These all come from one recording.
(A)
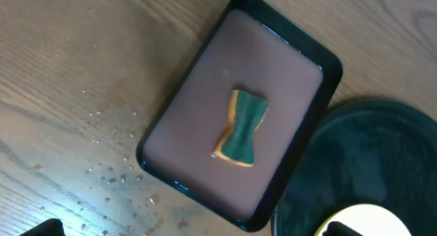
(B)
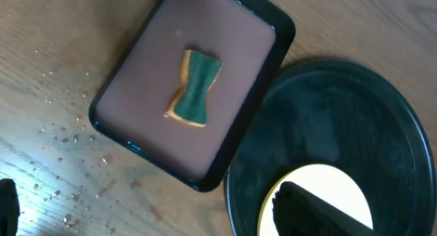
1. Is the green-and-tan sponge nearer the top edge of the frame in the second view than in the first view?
Yes
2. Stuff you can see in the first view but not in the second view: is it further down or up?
Up
